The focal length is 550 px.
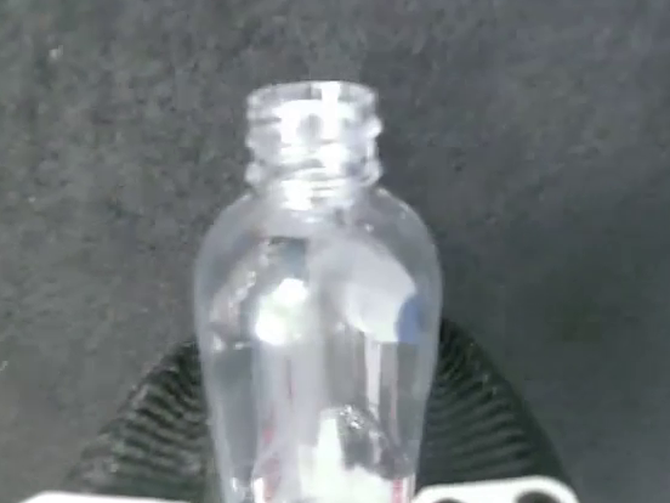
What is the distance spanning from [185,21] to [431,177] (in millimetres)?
55

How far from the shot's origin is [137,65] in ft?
0.348

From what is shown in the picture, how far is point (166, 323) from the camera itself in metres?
0.132

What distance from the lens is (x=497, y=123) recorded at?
0.108 meters

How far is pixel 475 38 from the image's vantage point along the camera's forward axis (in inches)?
3.99

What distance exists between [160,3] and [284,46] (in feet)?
0.076

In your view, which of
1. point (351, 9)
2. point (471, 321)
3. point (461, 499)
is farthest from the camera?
point (471, 321)

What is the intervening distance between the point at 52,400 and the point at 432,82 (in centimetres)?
12.3

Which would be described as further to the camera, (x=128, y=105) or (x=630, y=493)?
(x=630, y=493)

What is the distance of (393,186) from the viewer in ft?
0.370

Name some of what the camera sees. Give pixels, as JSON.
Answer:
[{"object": "capless bottle", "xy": [316, 288]}]

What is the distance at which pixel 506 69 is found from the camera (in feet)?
0.339

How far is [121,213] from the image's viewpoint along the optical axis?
120 mm

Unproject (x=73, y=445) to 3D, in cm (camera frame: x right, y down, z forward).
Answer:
(-7.1, 5.3, 15.1)

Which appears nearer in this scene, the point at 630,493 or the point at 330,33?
the point at 330,33

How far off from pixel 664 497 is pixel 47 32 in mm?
183

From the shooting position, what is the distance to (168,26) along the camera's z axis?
103 millimetres

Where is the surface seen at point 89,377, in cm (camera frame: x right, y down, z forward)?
(-6.2, 3.2, 14.1)
